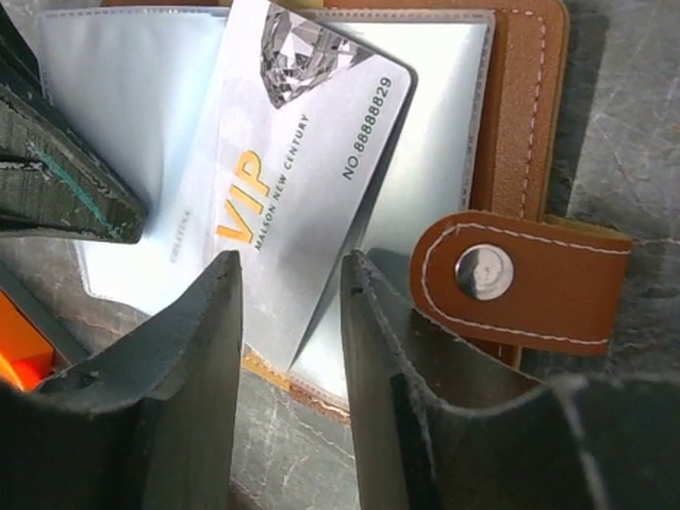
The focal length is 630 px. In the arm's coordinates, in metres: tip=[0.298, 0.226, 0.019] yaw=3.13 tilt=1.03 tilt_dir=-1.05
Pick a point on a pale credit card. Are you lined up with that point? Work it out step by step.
Pale credit card: at (312, 94)
Spot straight below the gripper: (308, 259)
Gap right in the image ≈ 0.005 m
Gap up in the image ≈ 0.040 m
Image right, in the arm's axes = (cos(yaw), sin(yaw)) = (cos(3.13), sin(3.13)) = (-1.000, 0.012)
Image up, in the arm's axes = (-sin(yaw), cos(yaw)) = (-0.012, -1.000)
Move = gap right * image right + gap up * image up = 0.005 * (-1.000, 0.012) + 0.040 * (-0.012, -1.000) = (-0.005, -0.040) m
Target = tip + move = (0.298, 0.226) + (-0.005, -0.040) = (0.293, 0.186) m
Distance to move = sqrt((-0.005)^2 + (-0.040)^2) = 0.040 m
Lined up (within 0.02 m)? 0.040 >= 0.02, so no
